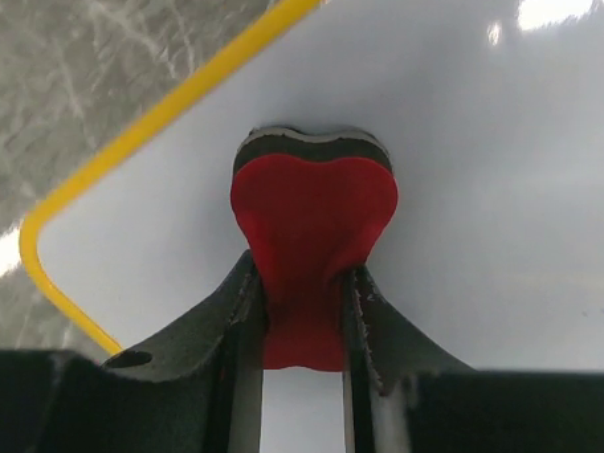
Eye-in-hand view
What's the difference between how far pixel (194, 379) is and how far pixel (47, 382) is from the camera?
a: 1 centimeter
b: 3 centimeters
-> b
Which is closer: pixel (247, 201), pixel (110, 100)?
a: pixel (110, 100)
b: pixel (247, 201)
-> b
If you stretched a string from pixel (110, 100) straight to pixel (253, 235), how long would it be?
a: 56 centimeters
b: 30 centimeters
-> b
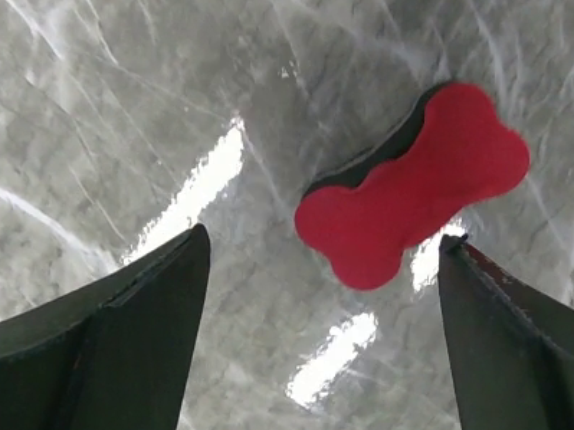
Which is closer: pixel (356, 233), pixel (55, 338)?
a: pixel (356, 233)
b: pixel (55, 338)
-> b
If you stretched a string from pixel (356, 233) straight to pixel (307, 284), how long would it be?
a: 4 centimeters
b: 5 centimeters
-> a
